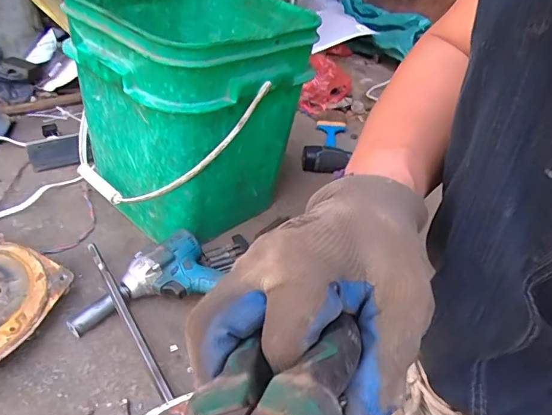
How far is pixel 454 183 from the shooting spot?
255 millimetres

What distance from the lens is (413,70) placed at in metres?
0.355

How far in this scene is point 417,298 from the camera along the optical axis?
0.194 m

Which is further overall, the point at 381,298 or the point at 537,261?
the point at 537,261

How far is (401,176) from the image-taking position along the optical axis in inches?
10.10

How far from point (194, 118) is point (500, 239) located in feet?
1.367

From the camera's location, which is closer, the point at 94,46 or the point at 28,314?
the point at 28,314

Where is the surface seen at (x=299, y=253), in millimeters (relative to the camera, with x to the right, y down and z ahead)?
(10, 19, 184)

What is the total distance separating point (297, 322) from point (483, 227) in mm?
131

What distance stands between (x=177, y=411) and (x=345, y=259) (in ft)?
0.378

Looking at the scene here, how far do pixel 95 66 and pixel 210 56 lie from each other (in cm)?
19.4

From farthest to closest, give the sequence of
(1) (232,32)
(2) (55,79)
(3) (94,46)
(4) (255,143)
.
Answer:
1. (2) (55,79)
2. (1) (232,32)
3. (4) (255,143)
4. (3) (94,46)

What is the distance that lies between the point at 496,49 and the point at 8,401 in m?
0.564

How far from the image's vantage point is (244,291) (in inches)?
7.65

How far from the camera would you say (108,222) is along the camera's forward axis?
0.751 m

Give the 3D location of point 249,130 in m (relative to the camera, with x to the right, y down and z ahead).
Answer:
(-0.039, -0.111, 0.640)

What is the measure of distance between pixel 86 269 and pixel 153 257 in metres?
0.122

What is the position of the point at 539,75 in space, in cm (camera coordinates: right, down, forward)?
(11.4, -5.7, 19.8)

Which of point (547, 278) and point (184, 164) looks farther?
point (184, 164)

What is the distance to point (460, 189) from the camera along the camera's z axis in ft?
0.821

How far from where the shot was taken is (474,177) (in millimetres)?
239

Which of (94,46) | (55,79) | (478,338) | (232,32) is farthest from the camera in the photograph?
(55,79)

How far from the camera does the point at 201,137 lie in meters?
0.596
